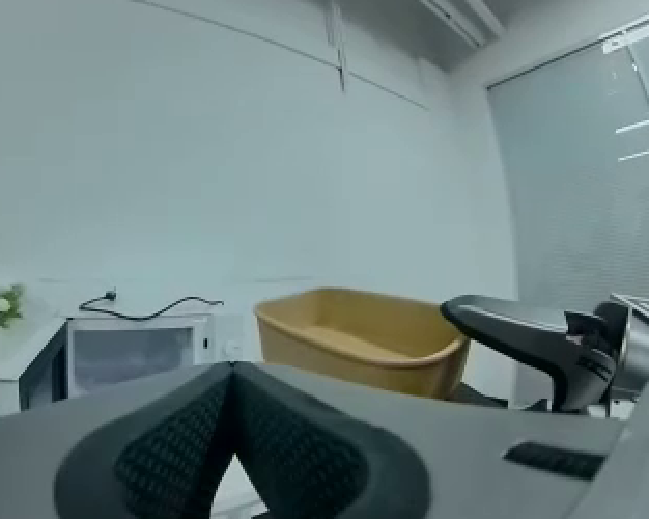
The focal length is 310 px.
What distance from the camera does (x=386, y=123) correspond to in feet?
6.692

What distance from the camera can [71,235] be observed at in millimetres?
843

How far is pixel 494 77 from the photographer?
8.415 feet

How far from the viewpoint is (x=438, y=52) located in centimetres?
281.5

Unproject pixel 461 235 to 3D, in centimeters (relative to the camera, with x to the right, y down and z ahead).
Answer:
(112.4, -16.9, 260.5)

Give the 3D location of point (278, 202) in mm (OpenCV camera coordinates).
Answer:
(-204, -261, 1421)

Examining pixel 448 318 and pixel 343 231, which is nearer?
pixel 448 318

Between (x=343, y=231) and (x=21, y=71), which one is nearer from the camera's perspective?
(x=21, y=71)

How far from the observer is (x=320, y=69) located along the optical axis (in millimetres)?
1672

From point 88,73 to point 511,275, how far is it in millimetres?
3168

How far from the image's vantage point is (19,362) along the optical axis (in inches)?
12.20

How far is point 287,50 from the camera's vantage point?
1.516 m

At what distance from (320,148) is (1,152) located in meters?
1.469

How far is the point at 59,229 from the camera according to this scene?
814 millimetres

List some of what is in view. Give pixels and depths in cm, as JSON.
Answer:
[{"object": "microwave", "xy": [121, 353], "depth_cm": 71.9}]

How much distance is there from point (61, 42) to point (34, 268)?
3.028 ft

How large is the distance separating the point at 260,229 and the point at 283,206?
0.169 meters

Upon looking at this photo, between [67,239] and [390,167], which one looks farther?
[390,167]
